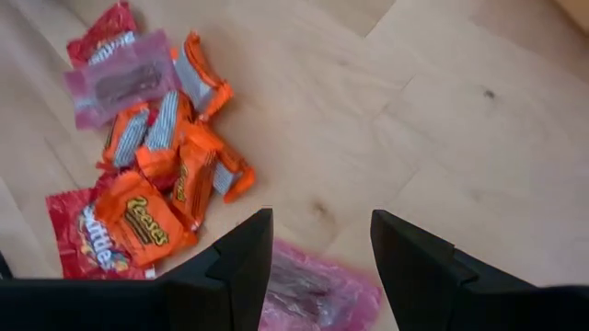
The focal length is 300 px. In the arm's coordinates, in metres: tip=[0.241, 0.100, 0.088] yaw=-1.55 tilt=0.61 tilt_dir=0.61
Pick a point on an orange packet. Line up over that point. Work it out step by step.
Orange packet: pixel (144, 225)
Going straight down, the gripper lands at: (366, 212)
Offset right in the image ≈ -0.169 m
Offset up in the image ≈ -0.011 m
Image right, in the arm's axes = (cos(yaw), sin(yaw)) = (cos(-1.55), sin(-1.55)) = (0.021, -1.000)
Image up, in the arm's axes = (-sin(yaw), cos(yaw)) = (1.000, 0.021)
Move = offset right × image right + offset up × image up = -0.169 × (0.021, -1.000) + (-0.011) × (1.000, 0.021) = (-0.015, 0.169) m
New position = tip + move = (0.241, 0.100) + (-0.015, 0.169) = (0.226, 0.269) m
Distance to move = √((-0.015)² + 0.169²) = 0.170 m
Lined up already (within 0.02 m)? 0.170 ≥ 0.02, so no
